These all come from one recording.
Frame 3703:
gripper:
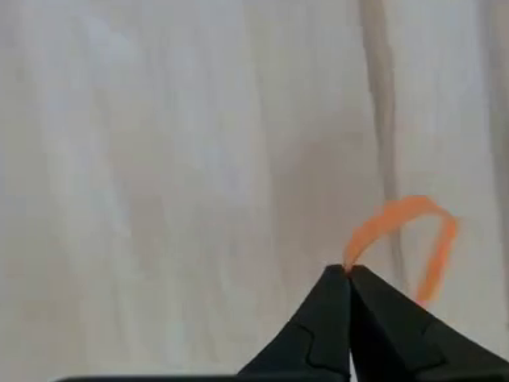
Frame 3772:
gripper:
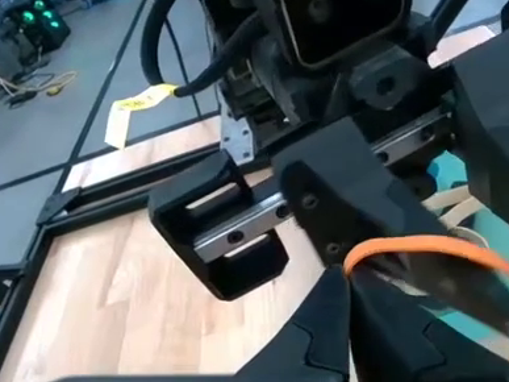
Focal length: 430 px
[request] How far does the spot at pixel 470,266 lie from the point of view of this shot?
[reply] 4.0 inches
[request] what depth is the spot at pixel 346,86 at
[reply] 6.0 inches
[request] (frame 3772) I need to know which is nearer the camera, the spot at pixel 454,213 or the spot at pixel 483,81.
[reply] The spot at pixel 483,81
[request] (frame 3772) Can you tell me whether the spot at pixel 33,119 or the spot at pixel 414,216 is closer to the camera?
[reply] The spot at pixel 414,216
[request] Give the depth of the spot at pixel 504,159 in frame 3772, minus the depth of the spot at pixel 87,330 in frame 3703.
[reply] -2.9 inches
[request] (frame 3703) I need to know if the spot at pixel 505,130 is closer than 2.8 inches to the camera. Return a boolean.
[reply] False
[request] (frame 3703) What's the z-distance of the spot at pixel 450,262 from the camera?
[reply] 6.7 inches
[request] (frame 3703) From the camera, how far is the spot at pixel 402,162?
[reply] 6.8 inches
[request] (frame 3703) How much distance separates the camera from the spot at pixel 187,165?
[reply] 7.2 inches
